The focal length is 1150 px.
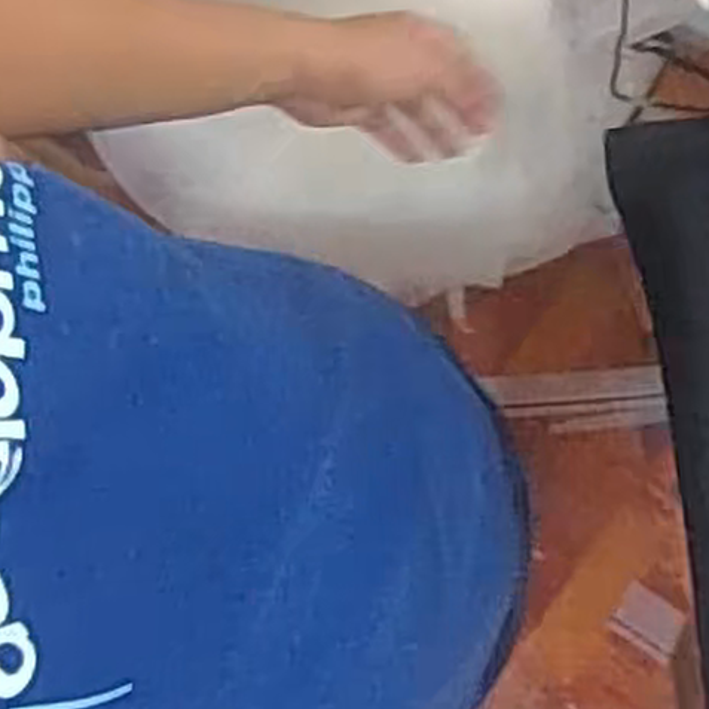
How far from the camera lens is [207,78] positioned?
0.585 meters

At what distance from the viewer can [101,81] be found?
1.830ft

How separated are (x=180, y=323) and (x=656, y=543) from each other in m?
1.188

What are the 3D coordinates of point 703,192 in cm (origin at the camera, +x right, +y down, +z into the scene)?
(18.7, -8.6, 59.6)

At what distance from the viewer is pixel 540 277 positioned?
144.0cm

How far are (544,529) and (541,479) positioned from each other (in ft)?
0.208

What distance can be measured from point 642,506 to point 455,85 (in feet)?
2.950

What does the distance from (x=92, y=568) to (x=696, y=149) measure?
1.383 feet

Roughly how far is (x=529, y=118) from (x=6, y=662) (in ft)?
2.843

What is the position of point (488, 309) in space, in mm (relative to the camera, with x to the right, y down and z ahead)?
(173, -58, 1470)

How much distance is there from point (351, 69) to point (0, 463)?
1.347 feet

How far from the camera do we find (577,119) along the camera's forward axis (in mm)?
1032

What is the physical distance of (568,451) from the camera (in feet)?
4.824

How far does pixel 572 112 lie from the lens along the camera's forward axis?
3.391 feet

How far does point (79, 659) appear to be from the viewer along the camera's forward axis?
0.280m

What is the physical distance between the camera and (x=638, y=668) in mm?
1444

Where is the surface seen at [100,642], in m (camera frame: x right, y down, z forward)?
(-0.059, 0.067, 0.288)

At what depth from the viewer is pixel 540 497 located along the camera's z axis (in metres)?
1.477
